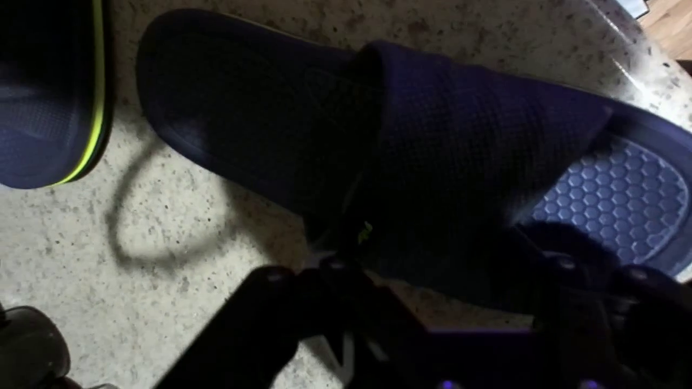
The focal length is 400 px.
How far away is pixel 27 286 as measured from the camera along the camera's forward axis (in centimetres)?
39.9

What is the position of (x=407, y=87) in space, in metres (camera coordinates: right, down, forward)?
(0.020, -0.037, 0.136)

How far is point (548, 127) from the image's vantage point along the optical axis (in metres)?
0.136

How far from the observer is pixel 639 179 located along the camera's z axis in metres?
0.145

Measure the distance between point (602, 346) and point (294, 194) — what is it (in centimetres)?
15.6

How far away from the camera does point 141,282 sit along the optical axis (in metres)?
0.327

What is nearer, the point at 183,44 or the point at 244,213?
the point at 183,44

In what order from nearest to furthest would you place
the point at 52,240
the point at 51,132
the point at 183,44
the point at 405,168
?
the point at 405,168 < the point at 183,44 < the point at 51,132 < the point at 52,240

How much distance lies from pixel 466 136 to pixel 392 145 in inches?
1.02

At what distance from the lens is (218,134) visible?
0.708 ft

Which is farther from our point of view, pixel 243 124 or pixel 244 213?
pixel 244 213

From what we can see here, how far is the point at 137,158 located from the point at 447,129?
0.238 m

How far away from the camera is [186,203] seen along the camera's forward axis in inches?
11.05

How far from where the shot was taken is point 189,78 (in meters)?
0.211

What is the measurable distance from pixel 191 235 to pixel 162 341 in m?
0.119

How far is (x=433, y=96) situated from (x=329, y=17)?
9.6 cm

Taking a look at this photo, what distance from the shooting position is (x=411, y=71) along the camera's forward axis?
0.139 meters

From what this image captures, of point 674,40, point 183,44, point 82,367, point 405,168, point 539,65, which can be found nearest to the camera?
point 405,168

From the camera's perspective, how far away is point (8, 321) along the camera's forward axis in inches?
15.48

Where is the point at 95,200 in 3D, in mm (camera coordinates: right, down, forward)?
(-203, 4, 317)

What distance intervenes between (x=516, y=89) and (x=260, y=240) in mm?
185

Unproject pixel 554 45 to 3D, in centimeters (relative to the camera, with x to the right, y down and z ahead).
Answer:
(8.9, -6.5, 17.2)

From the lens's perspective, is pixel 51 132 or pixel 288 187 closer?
pixel 288 187
